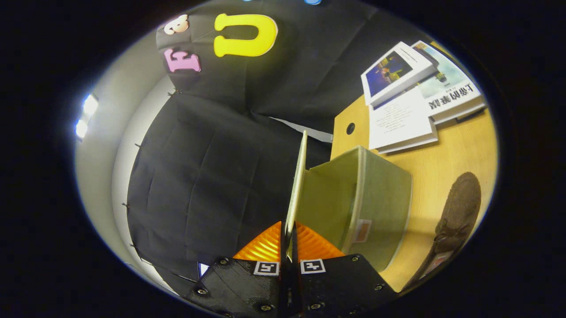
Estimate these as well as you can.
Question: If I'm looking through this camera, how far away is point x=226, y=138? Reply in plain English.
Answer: Somewhere near 911 mm.

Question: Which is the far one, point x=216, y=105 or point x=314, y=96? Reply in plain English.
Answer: Point x=216, y=105 is the more distant one.

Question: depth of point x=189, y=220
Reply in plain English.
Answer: Roughly 732 mm from the viewpoint.

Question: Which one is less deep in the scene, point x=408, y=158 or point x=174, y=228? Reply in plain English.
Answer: Point x=408, y=158 sits closer.

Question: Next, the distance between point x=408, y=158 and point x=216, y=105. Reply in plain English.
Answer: roughly 1162 mm

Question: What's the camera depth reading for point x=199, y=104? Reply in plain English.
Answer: I'd say 888 mm.

